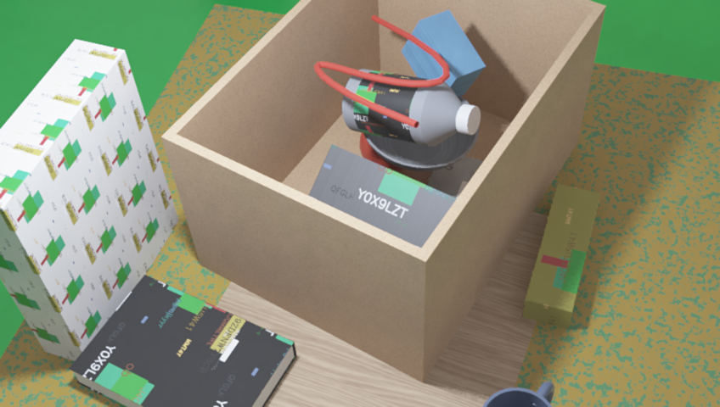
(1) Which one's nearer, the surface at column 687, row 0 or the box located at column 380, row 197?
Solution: box located at column 380, row 197
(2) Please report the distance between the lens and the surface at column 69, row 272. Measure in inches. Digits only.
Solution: 35.5
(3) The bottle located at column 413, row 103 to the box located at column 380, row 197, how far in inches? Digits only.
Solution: 4.6
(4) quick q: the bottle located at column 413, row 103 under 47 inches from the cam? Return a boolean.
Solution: true
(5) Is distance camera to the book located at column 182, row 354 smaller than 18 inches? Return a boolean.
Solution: false
